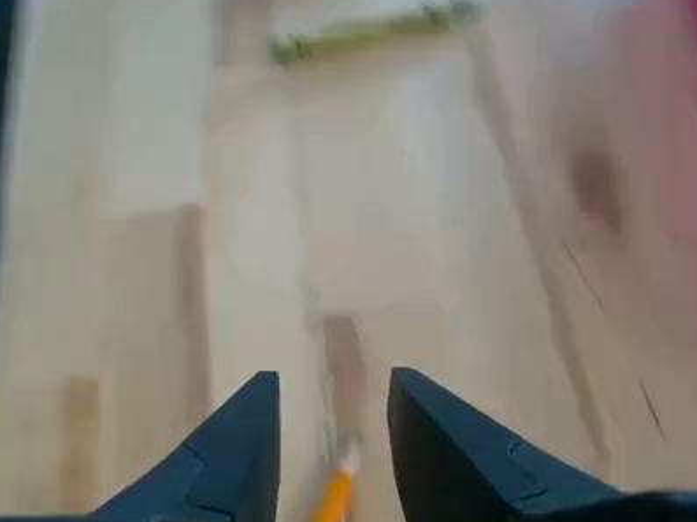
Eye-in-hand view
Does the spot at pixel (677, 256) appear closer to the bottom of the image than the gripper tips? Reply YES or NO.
NO
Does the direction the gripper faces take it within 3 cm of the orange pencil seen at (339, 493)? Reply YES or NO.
NO
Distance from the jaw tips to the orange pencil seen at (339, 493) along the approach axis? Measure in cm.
5.6 cm
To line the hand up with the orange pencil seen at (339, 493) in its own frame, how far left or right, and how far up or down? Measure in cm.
right: 1.0 cm / down: 6.9 cm
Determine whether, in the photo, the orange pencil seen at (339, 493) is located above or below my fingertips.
below
